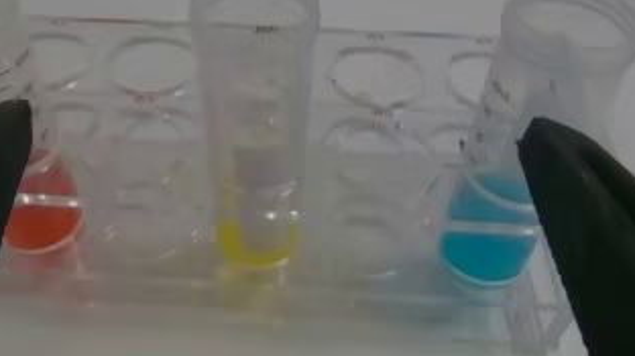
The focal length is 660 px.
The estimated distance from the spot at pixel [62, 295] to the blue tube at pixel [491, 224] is 5.8 in.
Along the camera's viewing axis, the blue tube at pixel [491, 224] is 8.0 in out.
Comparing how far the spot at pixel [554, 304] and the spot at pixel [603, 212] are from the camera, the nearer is the spot at pixel [603, 212].
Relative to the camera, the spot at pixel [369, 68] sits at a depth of 11.4 in.
